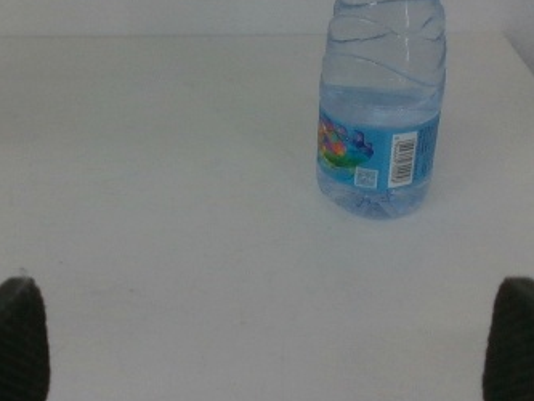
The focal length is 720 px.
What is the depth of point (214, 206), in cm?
41.7
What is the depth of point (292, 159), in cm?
46.0
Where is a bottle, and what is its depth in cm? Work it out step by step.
Location: (384, 60)
Edge pixels: (325, 50), (445, 65)
Apparent size = √((445 − 325)² + (65 − 50)²) = 121 px
Physical size ≈ 6.0 cm
Distance = focal length × physical size ÷ apparent size = 720 × 6.0 ÷ 121 = 35.7 cm
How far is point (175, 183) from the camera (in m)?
0.44
